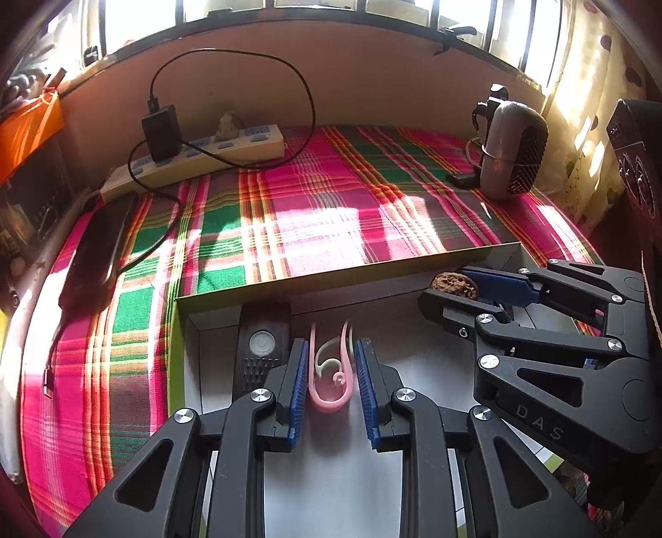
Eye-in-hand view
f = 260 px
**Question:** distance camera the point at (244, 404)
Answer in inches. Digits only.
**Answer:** 2.9

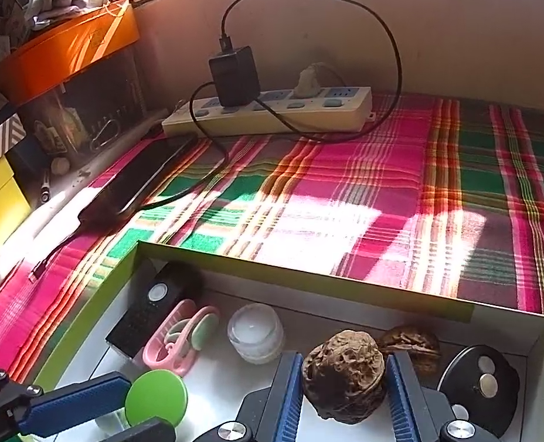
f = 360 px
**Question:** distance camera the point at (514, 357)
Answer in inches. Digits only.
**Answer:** 5.3

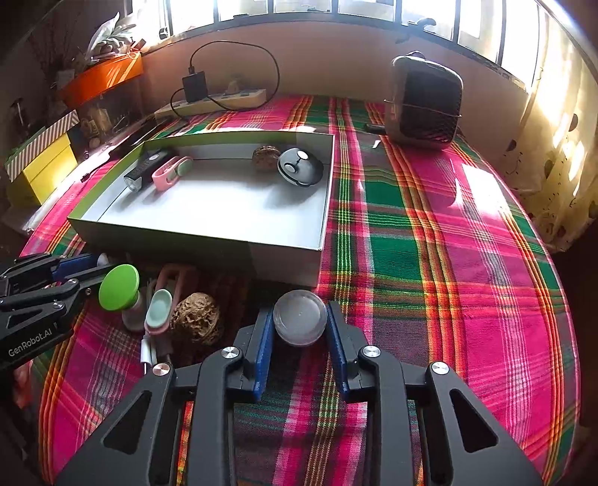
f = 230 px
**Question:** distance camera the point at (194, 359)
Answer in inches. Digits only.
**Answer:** 4.3

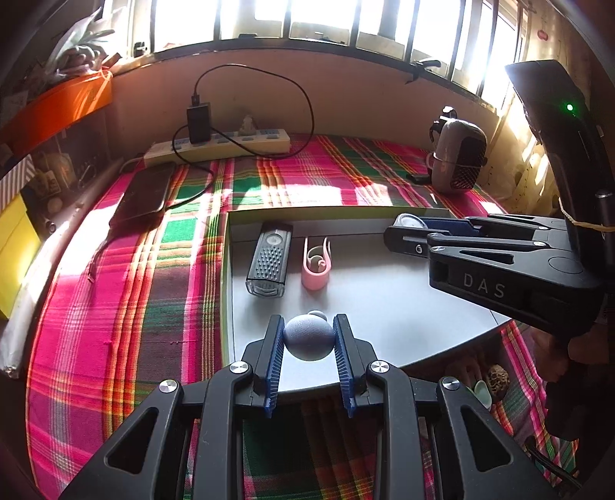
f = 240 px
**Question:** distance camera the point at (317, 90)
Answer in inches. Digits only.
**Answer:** 15.7

